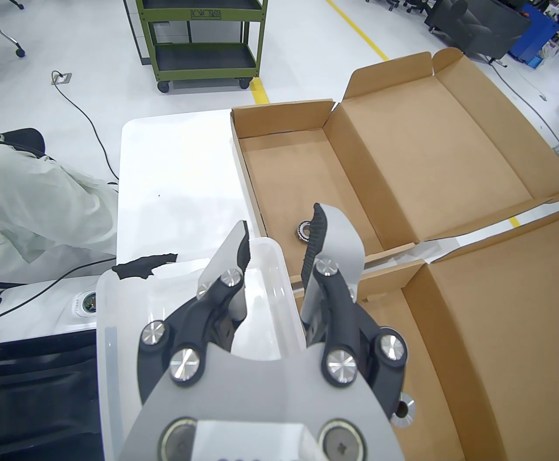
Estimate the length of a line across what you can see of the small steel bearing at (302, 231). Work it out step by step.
Actual size ≈ 3.4 cm
Edge pixels: (302, 241), (303, 220)
Apparent size = √((303 − 302)² + (241 − 220)²) = 21 px
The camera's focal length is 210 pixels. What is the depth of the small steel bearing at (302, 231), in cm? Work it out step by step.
Depth = focal length × actual size / apparent size = 210 × 3.4 / 21 = 34.0 cm
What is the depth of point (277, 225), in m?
0.355
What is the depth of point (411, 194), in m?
0.324
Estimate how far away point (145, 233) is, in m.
0.330
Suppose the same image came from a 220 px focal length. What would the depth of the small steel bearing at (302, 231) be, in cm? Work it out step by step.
Depth = focal length × actual size / apparent size = 220 × 3.4 / 21 = 35.6 cm
